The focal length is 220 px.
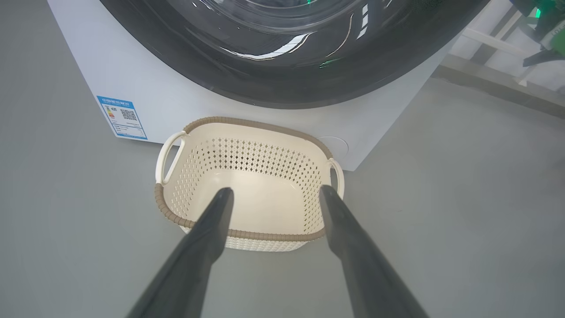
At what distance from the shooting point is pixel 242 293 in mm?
350

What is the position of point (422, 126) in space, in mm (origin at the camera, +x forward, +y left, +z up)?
(768, -500, 103)

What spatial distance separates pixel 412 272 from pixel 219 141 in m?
0.468

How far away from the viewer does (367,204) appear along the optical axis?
0.508 meters

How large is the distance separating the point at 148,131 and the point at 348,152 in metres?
0.433

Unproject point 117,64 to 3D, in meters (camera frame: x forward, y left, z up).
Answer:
(0.324, 0.255, 0.140)

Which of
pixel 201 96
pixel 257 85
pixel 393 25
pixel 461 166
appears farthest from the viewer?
pixel 461 166

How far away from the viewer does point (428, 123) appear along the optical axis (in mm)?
793

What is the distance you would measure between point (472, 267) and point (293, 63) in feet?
1.889

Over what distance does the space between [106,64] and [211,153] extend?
22.2 centimetres

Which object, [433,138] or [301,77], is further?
[433,138]

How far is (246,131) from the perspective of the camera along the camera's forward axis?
42.3 centimetres

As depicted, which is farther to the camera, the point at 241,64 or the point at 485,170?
the point at 485,170

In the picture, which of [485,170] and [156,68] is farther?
[485,170]

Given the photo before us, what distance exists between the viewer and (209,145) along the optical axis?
42.9 centimetres

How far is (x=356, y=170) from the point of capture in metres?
0.566

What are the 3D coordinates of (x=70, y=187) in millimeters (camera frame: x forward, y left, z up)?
(397, 405, -60)

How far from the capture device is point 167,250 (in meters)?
0.367

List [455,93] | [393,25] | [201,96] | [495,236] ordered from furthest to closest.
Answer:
1. [455,93]
2. [495,236]
3. [201,96]
4. [393,25]

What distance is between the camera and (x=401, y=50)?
26.4 cm

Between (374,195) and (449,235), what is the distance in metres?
0.194

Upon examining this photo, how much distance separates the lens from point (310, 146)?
1.411ft

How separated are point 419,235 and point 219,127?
0.495 m
